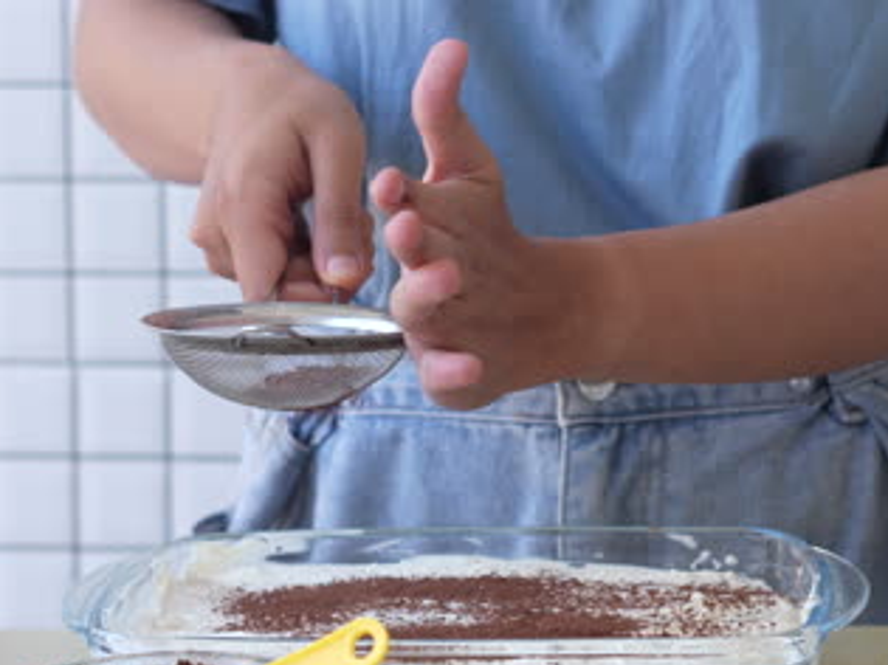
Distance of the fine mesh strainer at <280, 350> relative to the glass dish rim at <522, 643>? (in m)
0.193
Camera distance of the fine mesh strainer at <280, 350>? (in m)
1.018
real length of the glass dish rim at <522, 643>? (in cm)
30.4
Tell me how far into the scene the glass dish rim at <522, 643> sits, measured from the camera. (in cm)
90.3
